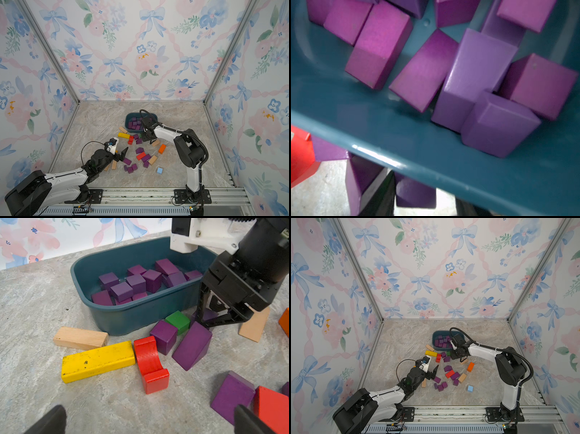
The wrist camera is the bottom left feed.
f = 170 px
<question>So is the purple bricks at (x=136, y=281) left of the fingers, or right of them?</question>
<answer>Left</answer>
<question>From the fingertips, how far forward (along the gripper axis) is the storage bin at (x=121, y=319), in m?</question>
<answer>0.142 m</answer>
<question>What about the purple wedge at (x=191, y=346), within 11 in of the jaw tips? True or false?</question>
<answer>True</answer>
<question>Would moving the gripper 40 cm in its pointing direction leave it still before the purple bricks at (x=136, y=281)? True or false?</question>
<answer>False</answer>
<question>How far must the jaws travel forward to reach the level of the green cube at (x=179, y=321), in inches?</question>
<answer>6.7 in</answer>
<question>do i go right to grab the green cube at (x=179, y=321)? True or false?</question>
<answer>True</answer>
